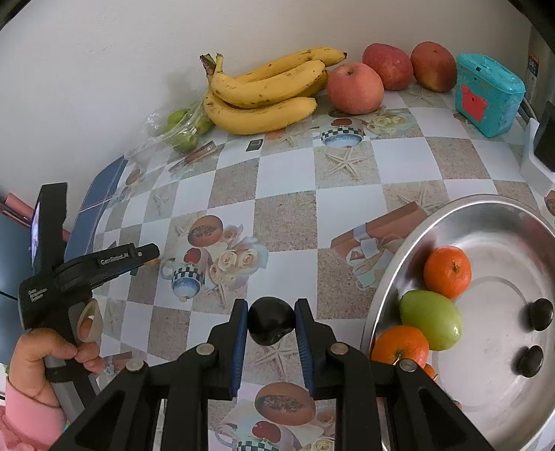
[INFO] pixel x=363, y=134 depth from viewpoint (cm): 24.3
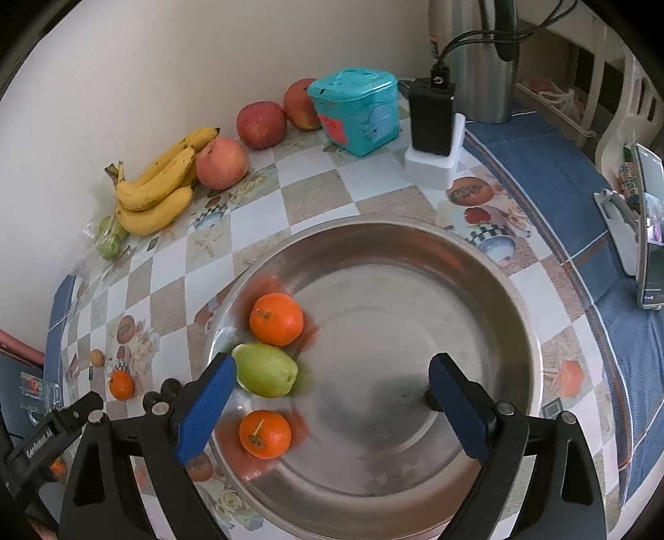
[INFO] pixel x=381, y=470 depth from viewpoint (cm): 14.0
